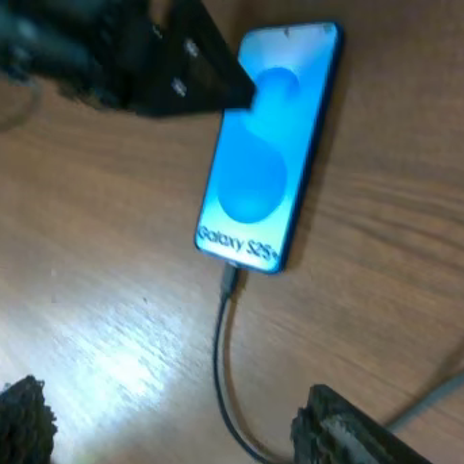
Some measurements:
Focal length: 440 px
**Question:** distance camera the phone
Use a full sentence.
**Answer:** The camera's distance to the phone comes out to 0.284 metres.

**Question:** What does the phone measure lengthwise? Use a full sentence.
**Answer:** Taking its longest dimension, the phone measures about 0.159 metres.

